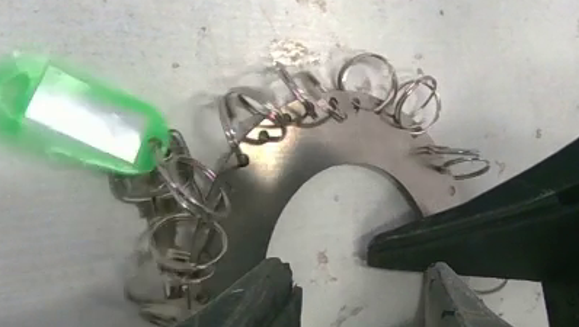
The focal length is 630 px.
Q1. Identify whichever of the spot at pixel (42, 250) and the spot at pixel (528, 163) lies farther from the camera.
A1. the spot at pixel (528, 163)

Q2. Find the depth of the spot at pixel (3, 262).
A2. 175 mm

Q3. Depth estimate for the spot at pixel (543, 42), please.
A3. 320 mm

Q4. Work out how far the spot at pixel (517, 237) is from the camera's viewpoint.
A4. 221 mm

